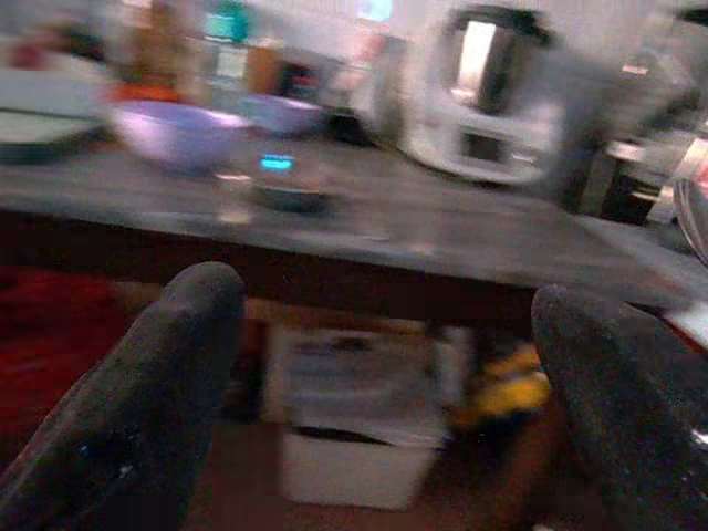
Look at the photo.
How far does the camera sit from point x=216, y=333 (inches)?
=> ~3.2 in
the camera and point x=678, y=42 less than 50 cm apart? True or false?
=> False
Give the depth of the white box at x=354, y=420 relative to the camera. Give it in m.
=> ~0.867 m
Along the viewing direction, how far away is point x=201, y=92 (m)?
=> ~0.673 m
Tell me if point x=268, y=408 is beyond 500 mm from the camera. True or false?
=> True
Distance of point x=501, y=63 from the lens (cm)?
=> ~79.8 cm
